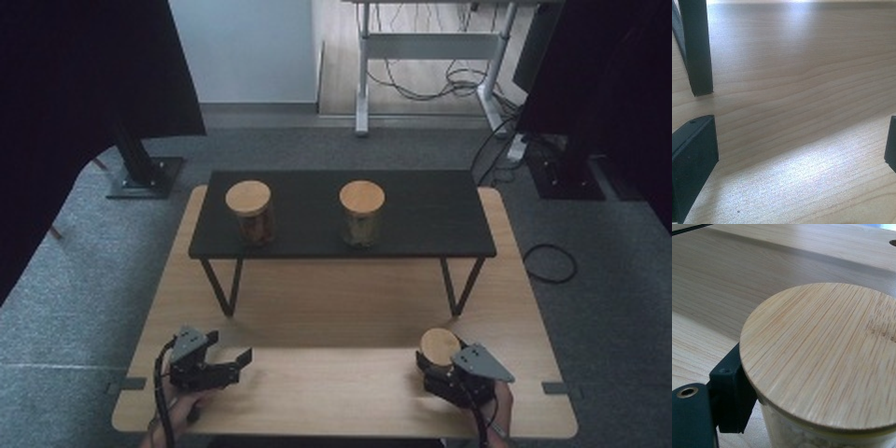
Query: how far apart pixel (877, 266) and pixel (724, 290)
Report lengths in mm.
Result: 222
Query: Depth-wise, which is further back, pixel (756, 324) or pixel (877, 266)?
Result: pixel (877, 266)
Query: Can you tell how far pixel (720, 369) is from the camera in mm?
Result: 71
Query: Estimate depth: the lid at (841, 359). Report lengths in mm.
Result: 50
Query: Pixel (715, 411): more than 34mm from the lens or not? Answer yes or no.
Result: yes
